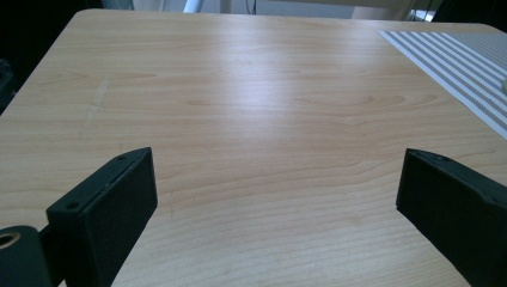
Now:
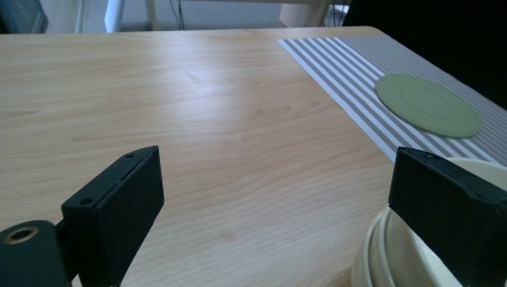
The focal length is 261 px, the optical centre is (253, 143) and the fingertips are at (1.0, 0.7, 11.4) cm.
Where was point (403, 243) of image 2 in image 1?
out of view
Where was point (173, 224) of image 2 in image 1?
[294, 197]
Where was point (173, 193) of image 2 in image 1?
[290, 166]
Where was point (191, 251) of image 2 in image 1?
[316, 229]
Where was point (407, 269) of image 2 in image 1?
out of view
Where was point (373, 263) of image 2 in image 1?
out of view
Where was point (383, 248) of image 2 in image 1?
out of view
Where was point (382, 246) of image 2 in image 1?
out of view
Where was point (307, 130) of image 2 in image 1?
[427, 124]
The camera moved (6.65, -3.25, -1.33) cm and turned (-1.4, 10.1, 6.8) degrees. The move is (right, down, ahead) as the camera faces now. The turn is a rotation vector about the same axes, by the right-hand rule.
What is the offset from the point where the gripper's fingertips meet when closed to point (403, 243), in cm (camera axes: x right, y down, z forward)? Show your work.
Same point in image 1: out of view, so can't triangulate
Depth ≈ 12.4 cm
Right of the camera = (x - centre x) · depth / focal length = (403 - 253) · 12.4 / 261 = 7.1 cm
Down from the camera = (y - centre y) · depth / focal length = (243 - 143) · 12.4 / 261 = 4.8 cm
From the fingertips = (right, down, depth) - fingertips = (7.1, 4.8, 12.4) - (1.0, 0.7, 11.4) = (6.1, 4.1, 1.0) cm
Between the fingers? no
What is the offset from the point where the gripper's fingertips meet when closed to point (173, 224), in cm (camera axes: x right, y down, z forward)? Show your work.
Same point in image 1: (294, 197)
Lens distortion: small
Corrected for the turn = (294, 197) rotated by (1.4, -10.1, -6.8) degrees = (253, 187)
Shift in x = 253 - 173 = 80 px
Pixels from centre = 253 - 253 = 0 px
Depth = (focal length · move right - pixels from centre · move ahead) / shift = (261 · 6.65 - 0 · (-1.33)) / 80 = (1735.65 - 0) / 80 = 1735.65 / 80 = 21.7 cm
Right of the camera = (x - centre x) · depth / focal length = (173 - 253) · 21.7 / 261 = -6.7 cm
Down from the camera = (y - centre y) · depth / focal length = (224 - 143) · 21.7 / 261 = 6.7 cm
From the fingertips = (right, down, depth) - fingertips = (-6.7, 6.7, 21.7) - (1.0, 0.7, 11.4) = (-7.7, 6.0, 10.3) cm
Between the fingers? no
